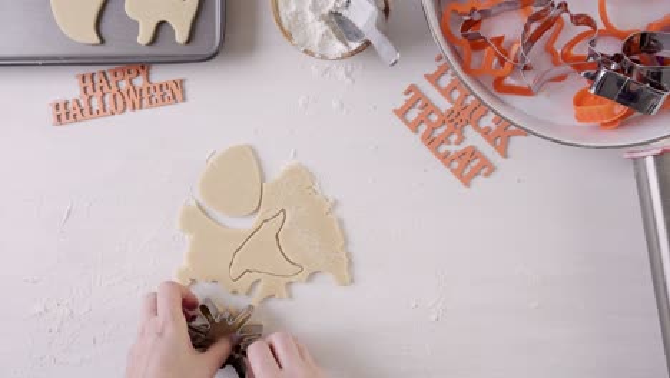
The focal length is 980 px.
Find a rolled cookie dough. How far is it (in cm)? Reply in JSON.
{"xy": [264, 254], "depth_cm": 109.8}
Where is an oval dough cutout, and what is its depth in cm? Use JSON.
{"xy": [232, 182], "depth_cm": 110.4}
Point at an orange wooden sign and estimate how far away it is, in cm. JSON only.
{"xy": [116, 95], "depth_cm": 111.0}
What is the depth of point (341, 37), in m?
1.087
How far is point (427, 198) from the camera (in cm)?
111.6
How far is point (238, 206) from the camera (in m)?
1.100
